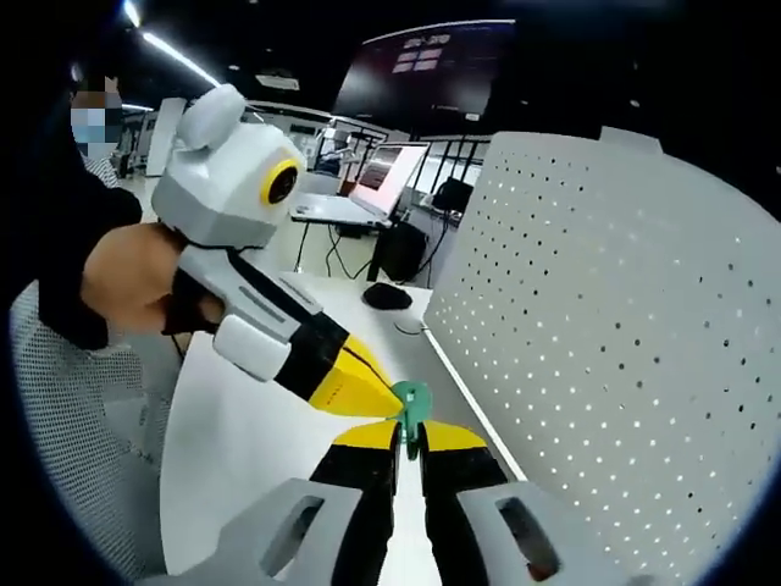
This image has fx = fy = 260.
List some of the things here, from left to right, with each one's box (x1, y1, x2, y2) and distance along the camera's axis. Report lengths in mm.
- silver laptop: [290, 143, 428, 227], 716 mm
- black computer mouse: [362, 282, 412, 310], 512 mm

